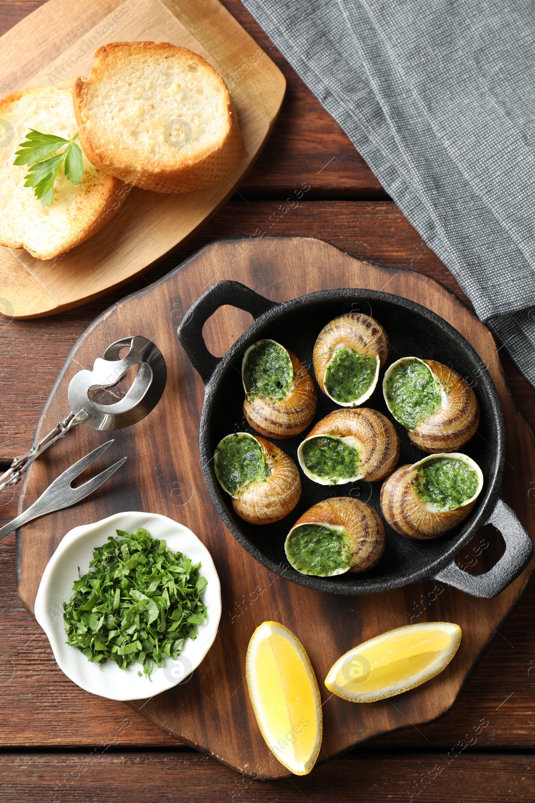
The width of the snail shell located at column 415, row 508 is 3.3 centimetres.
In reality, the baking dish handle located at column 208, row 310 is 3.8 centimetres wide.
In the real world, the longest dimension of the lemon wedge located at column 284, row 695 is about 6.8 centimetres.
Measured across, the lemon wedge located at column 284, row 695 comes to 3.0 centimetres.
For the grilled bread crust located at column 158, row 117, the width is 6.8 centimetres.
